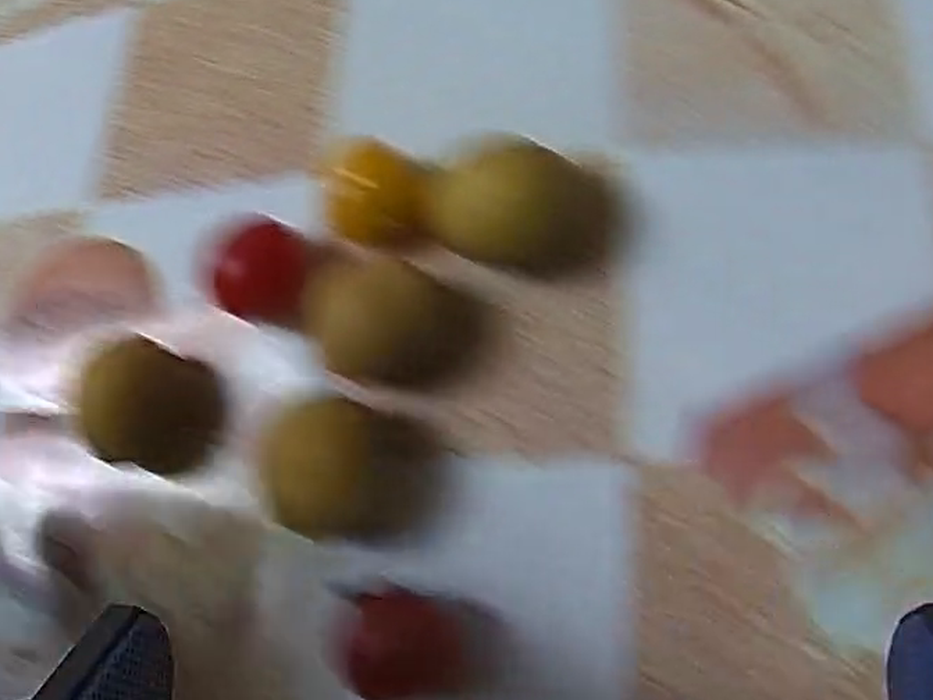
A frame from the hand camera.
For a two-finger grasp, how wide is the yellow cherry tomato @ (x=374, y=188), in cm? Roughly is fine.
2 cm
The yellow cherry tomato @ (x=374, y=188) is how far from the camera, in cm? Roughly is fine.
16 cm
